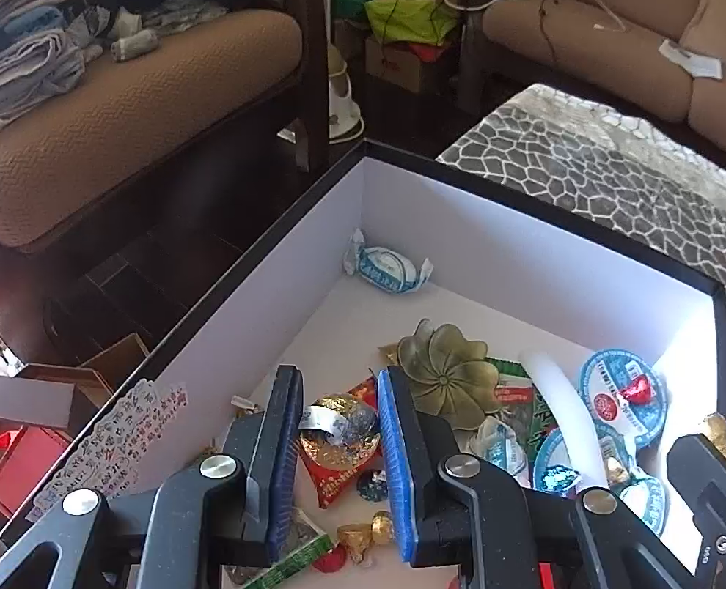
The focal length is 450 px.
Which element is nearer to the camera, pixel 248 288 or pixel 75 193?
pixel 248 288

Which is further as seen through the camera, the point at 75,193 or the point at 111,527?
the point at 75,193

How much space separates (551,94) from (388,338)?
0.548 meters

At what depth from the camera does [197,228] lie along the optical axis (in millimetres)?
969

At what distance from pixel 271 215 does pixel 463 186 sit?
2.507ft

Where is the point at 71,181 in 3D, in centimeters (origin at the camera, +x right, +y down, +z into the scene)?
(-41.5, -15.7, 53.4)

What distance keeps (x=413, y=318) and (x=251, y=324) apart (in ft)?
0.455

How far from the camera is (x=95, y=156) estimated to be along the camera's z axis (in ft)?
1.810

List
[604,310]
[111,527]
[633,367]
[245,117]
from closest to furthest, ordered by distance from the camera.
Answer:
1. [111,527]
2. [633,367]
3. [604,310]
4. [245,117]

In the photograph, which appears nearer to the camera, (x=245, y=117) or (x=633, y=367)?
(x=633, y=367)

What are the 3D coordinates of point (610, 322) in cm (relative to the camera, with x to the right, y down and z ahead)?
(18.9, 2.4, 30.9)

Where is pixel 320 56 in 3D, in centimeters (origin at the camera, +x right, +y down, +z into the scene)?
(-9.1, -52.9, 90.4)

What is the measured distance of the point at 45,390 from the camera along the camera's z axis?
0.871 feet

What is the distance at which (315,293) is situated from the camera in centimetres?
33.8

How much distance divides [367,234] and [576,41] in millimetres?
997

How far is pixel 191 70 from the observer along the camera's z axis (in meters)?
0.641

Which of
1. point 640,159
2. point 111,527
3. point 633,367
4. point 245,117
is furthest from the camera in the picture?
point 245,117

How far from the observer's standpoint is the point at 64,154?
1.668 ft

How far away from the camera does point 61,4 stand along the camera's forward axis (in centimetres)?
49.1

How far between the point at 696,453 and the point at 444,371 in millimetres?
214

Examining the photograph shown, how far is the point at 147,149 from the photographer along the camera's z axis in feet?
2.070

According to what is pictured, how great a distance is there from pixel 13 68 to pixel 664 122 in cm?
140.0

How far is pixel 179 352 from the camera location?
205mm
